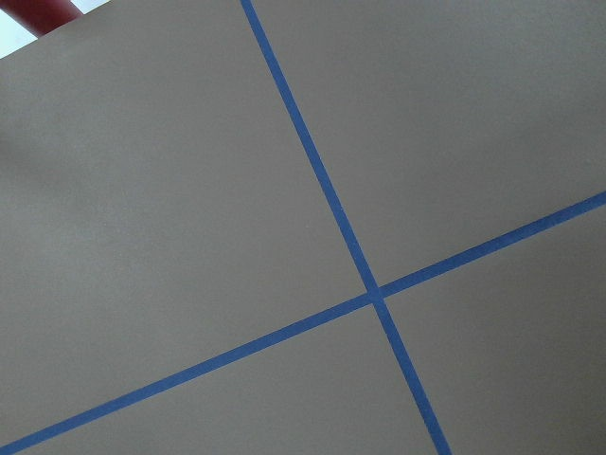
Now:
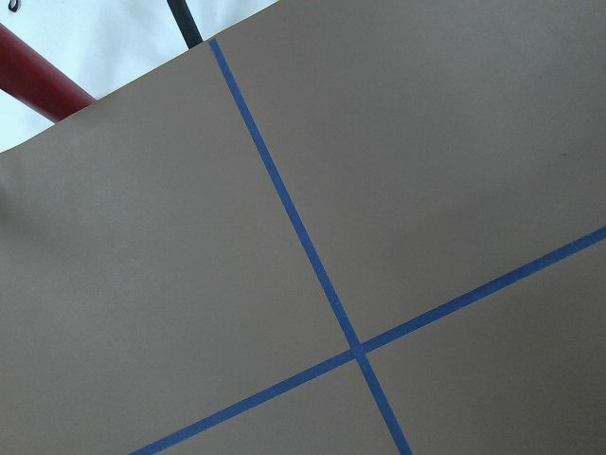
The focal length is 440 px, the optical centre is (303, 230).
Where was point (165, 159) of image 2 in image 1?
[165, 79]
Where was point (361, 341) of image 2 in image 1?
[379, 285]
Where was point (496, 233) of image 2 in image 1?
[535, 173]
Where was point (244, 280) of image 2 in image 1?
[252, 215]
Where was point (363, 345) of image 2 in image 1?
[380, 289]
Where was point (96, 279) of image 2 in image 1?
[86, 209]
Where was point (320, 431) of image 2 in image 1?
[330, 379]
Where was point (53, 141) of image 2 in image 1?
[39, 56]
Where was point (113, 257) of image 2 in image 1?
[105, 186]
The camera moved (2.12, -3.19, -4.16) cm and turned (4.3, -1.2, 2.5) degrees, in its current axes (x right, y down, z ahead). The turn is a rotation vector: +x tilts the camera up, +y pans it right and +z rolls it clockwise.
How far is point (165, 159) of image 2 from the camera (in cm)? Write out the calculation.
In image 1: (165, 79)
Lens distortion: small
Without the rotation = (165, 79) rotated by (-4.3, 1.2, -2.5) degrees = (172, 122)
Parallax in y = 122 − 159 = -37 px
Pixels from centre = 122 − 230 = -108 px
Depth = (focal length × move down − pixels from centre × move ahead) / parallax = (440 × (-3.19) − (-108) × (-4.16)) / (-37) = (-1403.6 − 449.28) / (-37) = -1852.88 / (-37) = 50.1 cm
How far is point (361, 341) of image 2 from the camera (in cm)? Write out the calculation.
In image 1: (379, 285)
Lens distortion: small
Without the rotation = (379, 285) rotated by (-4.3, 1.2, -2.5) degrees = (393, 316)
Parallax in x = 393 − 361 = 32 px
Pixels from centre = 393 − 303 = 90 px
Depth = (focal length × move right − pixels from centre × move ahead) / parallax = (440 × 2.12 − 90 × (-4.16)) / 32 = (932.8 − (-374.4)) / 32 = 1307.2 / 32 = 40.9 cm
